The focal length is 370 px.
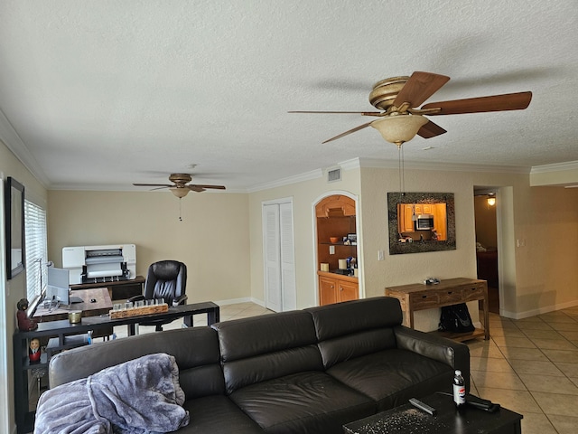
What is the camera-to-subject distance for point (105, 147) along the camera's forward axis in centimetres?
353

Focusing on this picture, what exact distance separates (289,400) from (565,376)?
3.09 m

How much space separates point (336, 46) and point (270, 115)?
1.04 meters

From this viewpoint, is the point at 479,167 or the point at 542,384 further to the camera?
the point at 479,167

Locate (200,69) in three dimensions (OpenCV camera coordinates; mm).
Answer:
(-445, -738, 1868)

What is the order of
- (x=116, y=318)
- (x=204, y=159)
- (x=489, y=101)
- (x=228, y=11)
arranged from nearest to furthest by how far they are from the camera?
(x=228, y=11)
(x=489, y=101)
(x=116, y=318)
(x=204, y=159)

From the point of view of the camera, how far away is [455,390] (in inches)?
84.8

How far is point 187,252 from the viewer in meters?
7.20

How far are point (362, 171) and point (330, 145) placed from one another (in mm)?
1019

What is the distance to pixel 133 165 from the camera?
180 inches

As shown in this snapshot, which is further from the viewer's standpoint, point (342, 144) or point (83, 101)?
point (342, 144)

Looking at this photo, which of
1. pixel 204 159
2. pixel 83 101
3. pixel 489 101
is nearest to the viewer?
pixel 489 101

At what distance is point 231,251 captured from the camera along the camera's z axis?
7.66m

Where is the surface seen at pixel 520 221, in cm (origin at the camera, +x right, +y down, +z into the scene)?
(363, 8, 585)

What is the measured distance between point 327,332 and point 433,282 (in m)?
2.32

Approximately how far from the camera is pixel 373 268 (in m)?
4.67

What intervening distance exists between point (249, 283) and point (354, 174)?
4.03 metres

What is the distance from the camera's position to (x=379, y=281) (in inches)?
185

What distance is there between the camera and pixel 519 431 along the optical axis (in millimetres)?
2057

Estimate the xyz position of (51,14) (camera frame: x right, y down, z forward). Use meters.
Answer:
(-0.86, -0.74, 1.36)

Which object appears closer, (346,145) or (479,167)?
(346,145)

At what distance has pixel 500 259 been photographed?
593 centimetres

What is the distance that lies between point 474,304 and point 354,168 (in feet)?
8.88
